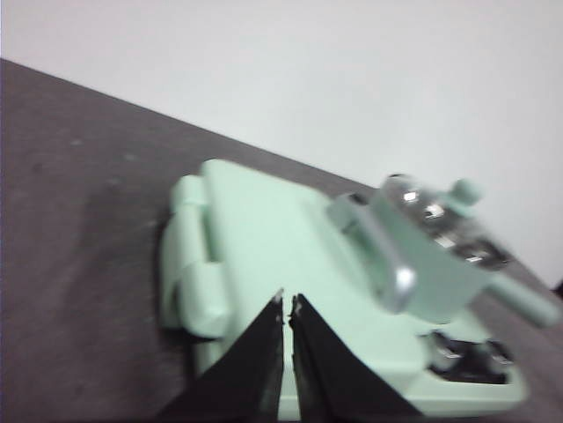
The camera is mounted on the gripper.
Prompt: How much more must the gripper move forward for its fingers to be level with the lid (meters)?
Response: approx. 0.301 m

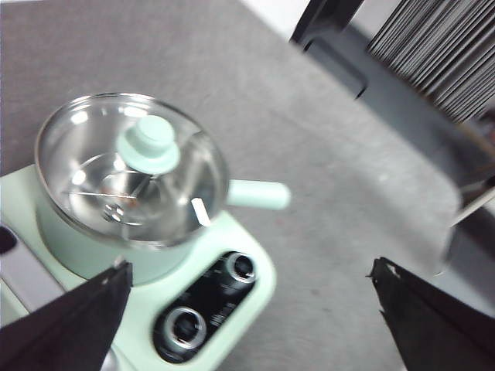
Prompt: How much more must the gripper move forward for its fingers to be level with the lid located at 138,154 (meters)?
Response: approx. 0.162 m

